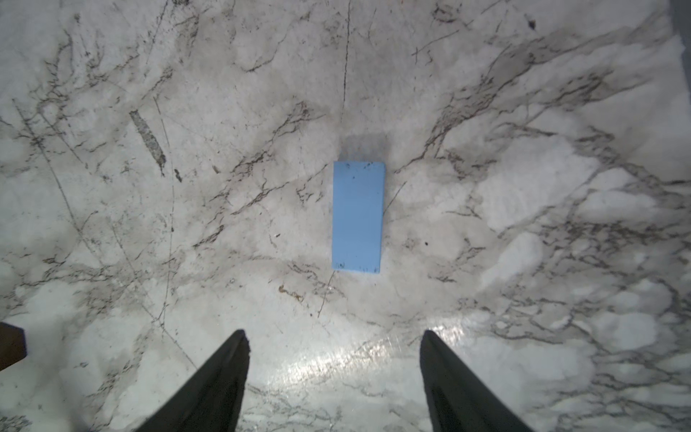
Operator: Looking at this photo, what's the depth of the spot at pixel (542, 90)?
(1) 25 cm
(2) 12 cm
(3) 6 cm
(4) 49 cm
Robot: (2)
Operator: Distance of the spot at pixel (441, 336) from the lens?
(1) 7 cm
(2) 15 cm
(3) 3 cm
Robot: (2)
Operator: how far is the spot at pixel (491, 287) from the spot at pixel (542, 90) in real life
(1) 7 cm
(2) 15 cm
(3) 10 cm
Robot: (3)
